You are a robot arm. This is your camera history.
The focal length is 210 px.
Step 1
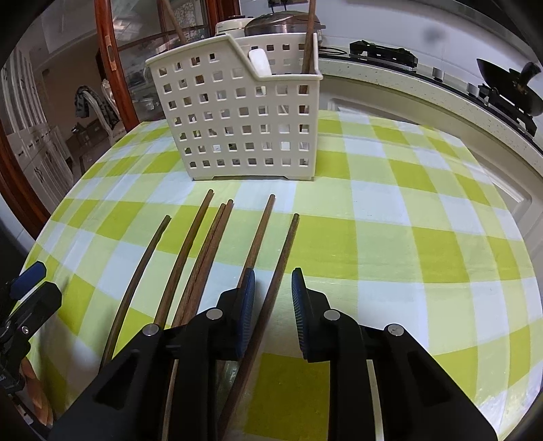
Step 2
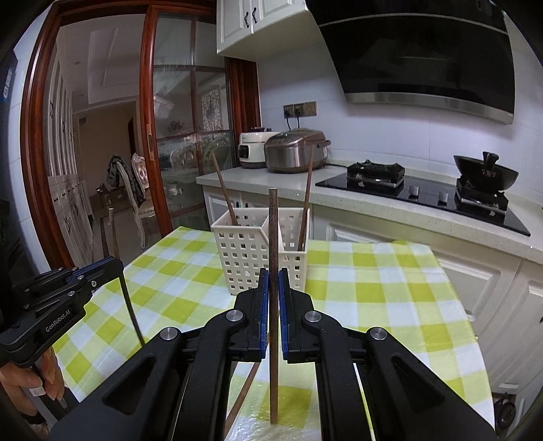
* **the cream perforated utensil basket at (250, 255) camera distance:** 330 mm
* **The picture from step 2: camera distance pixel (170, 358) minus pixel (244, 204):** -925 mm
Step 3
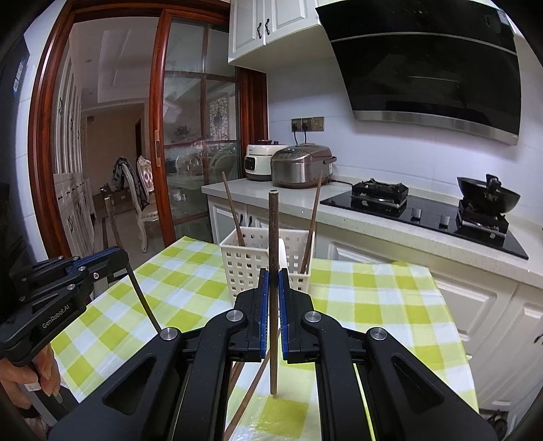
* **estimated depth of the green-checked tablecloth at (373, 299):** 396 mm
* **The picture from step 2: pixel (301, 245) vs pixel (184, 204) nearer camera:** pixel (301, 245)
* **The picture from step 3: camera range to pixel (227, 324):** 73 mm
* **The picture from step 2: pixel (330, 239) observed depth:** 711 mm
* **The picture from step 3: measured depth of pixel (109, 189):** 4241 mm
